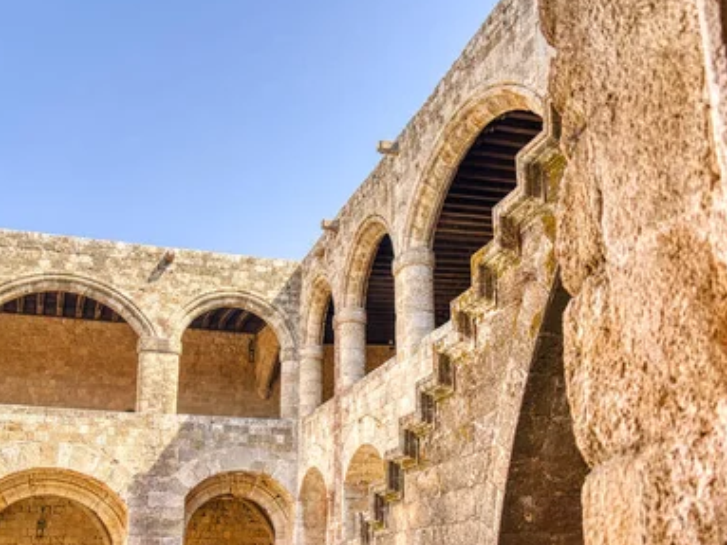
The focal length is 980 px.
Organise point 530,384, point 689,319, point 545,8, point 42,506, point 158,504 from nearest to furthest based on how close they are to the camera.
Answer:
1. point 689,319
2. point 545,8
3. point 530,384
4. point 158,504
5. point 42,506

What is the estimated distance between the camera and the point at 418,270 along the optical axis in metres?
12.6

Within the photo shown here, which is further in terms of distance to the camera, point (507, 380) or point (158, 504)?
point (158, 504)

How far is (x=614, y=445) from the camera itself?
1928mm

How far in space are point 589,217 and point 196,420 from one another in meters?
14.1

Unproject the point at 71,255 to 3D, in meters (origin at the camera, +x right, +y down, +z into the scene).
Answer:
(-4.66, -0.27, 15.81)

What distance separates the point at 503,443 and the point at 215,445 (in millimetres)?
12324

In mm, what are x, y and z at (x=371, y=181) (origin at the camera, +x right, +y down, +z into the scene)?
(114, -1325, 14356)

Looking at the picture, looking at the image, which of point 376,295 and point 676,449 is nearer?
point 676,449

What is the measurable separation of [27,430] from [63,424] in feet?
1.69

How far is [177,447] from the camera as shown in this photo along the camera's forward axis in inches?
605

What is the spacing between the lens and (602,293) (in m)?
2.03

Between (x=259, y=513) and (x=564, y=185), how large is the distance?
16.1m

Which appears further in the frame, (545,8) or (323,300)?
(323,300)

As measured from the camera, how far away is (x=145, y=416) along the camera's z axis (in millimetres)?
15297

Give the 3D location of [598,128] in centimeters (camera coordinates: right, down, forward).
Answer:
(49, -30, 206)

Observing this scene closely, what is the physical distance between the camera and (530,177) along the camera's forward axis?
13.0 ft

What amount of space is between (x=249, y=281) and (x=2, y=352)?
534cm

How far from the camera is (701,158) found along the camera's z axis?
1.71 m

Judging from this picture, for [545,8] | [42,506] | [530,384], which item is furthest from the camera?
[42,506]

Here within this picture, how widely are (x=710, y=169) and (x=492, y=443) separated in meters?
2.52

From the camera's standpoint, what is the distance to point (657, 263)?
1786 millimetres

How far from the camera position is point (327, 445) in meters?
14.9
